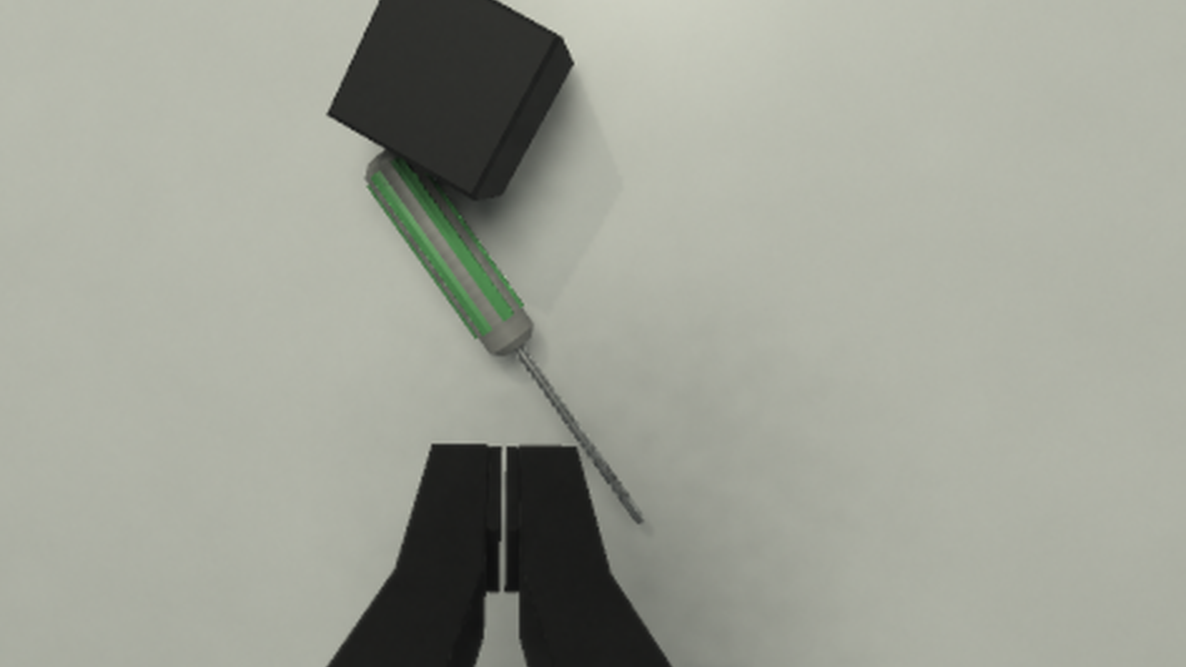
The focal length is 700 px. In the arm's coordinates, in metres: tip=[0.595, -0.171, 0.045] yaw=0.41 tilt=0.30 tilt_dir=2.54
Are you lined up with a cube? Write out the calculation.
Cube: pixel (450, 78)
Spot straight below the gripper: (569, 313)
Offset right in the picture ~ -0.031 m
Offset up in the picture ~ 0.072 m
Picture right, in the arm's axes = (cos(yaw), sin(yaw)) = (cos(0.41), sin(0.41)) = (0.917, 0.399)
Picture up, in the arm's axes = (-sin(yaw), cos(yaw)) = (-0.399, 0.917)
Move = offset right * picture right + offset up * picture up = -0.031 * (0.917, 0.399) + 0.072 * (-0.399, 0.917) = (-0.057, 0.054) m
Target = tip + move = (0.595, -0.171) + (-0.057, 0.054) = (0.538, -0.117) m
Length of the move = sqrt((-0.057)**2 + 0.054**2) = 0.079 m
Lined up (within 0.02 m)? 0.079 >= 0.02, so no
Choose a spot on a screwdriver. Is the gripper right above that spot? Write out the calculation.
Screwdriver: pixel (470, 282)
Spot straight below the gripper: (569, 313)
Offset right in the picture ~ -0.032 m
Offset up in the picture ~ 0.013 m
Picture right, in the arm's axes = (cos(yaw), sin(yaw)) = (cos(0.41), sin(0.41)) = (0.917, 0.399)
Picture up, in the arm's axes = (-sin(yaw), cos(yaw)) = (-0.399, 0.917)
Move = offset right * picture right + offset up * picture up = -0.032 * (0.917, 0.399) + 0.013 * (-0.399, 0.917) = (-0.035, -0.001) m
Target = tip + move = (0.595, -0.171) + (-0.035, -0.001) = (0.560, -0.172) m
Length of the move = sqrt((-0.035)**2 + (-0.001)**2) = 0.035 m
Lined up (within 0.02 m)? 0.035 >= 0.02, so no
